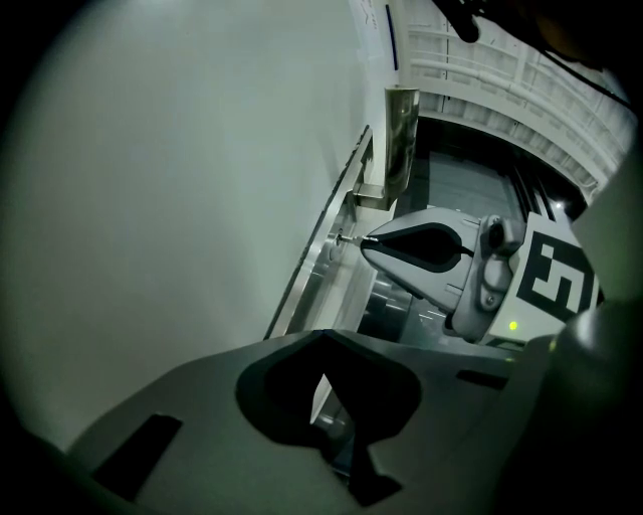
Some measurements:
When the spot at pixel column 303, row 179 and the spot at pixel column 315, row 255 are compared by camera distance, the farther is the spot at pixel column 315, row 255.
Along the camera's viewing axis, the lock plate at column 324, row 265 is 6.2 inches out.
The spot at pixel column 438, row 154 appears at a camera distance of 30.3 inches.
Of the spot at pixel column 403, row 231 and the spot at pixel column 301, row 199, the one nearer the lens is the spot at pixel column 301, row 199.
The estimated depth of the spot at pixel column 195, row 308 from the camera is 2.4 inches.
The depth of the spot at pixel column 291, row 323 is 5.0 inches.
